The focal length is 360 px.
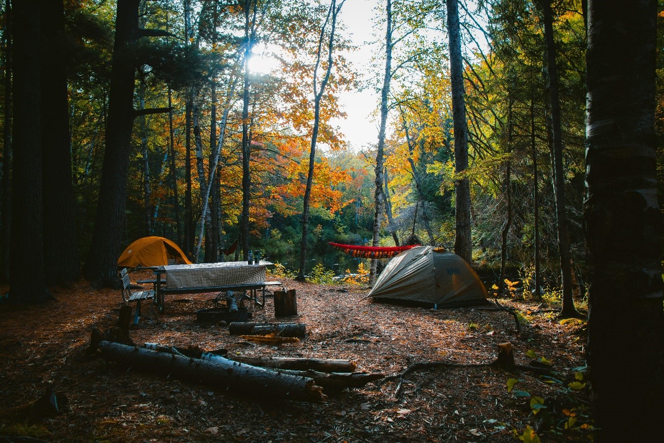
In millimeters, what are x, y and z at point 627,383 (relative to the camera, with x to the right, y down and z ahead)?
(1222, 668, 1503)

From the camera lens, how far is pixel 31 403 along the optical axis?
7.80ft

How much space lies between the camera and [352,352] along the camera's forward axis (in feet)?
12.4

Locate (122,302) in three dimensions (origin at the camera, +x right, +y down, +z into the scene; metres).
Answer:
(-3.59, 1.38, 6.25)

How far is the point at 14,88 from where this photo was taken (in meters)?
5.57

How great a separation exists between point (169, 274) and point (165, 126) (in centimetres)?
1320

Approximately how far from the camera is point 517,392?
225 cm

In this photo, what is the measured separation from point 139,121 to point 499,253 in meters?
14.1

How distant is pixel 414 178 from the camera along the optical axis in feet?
52.2

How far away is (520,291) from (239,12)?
11.8 metres

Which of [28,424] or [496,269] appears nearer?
[28,424]

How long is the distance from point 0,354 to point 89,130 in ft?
44.9

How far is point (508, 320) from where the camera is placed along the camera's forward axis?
5223 millimetres

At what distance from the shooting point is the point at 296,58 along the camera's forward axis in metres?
11.6

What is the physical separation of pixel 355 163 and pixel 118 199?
41.9 metres

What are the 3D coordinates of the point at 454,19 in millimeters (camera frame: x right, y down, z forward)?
(2397, -3956, 7141)

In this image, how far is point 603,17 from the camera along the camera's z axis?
1579 mm

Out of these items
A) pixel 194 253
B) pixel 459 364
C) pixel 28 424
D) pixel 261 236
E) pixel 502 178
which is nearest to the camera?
pixel 28 424

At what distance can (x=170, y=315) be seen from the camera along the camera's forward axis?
568cm

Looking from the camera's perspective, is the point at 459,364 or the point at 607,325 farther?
the point at 459,364

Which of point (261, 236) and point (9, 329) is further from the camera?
point (261, 236)

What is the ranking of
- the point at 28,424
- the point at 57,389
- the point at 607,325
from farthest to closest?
the point at 57,389
the point at 28,424
the point at 607,325

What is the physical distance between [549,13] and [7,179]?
1140cm
